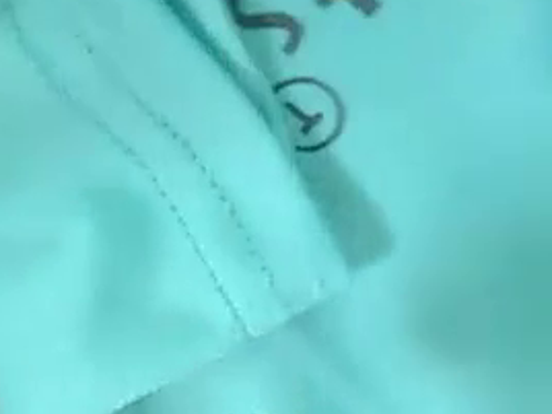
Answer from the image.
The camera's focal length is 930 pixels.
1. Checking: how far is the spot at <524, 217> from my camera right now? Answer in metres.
It's 0.167 m away.
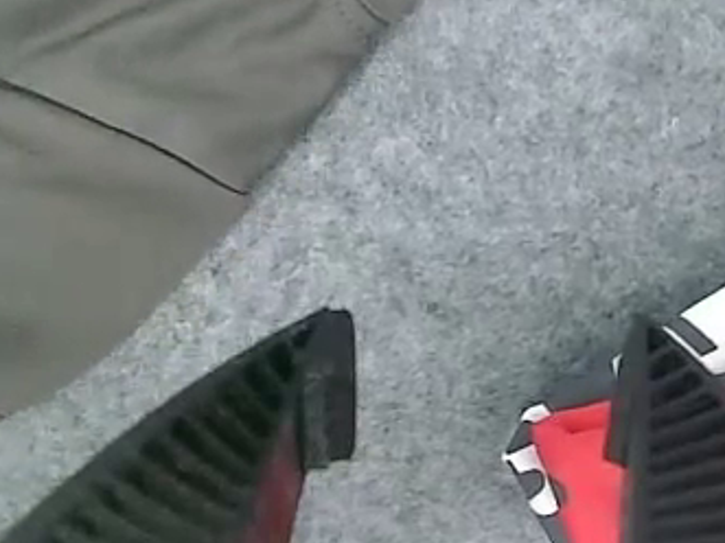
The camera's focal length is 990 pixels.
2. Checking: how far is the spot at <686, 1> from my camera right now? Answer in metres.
It's 0.233 m away.
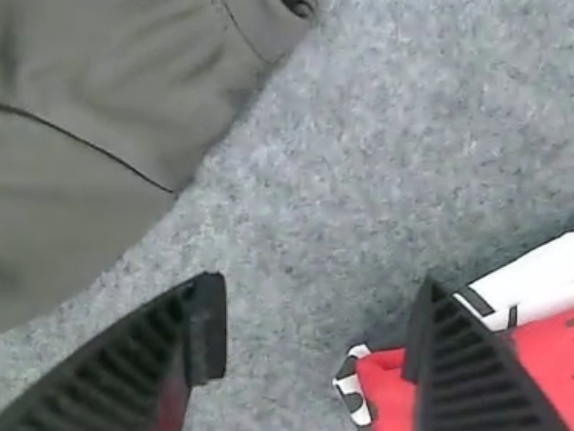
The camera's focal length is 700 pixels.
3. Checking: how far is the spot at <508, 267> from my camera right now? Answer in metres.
It's 0.241 m away.
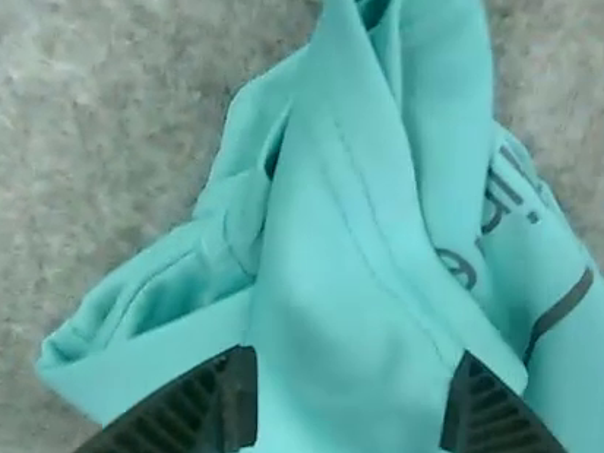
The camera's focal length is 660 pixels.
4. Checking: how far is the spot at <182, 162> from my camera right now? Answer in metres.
It's 0.181 m away.
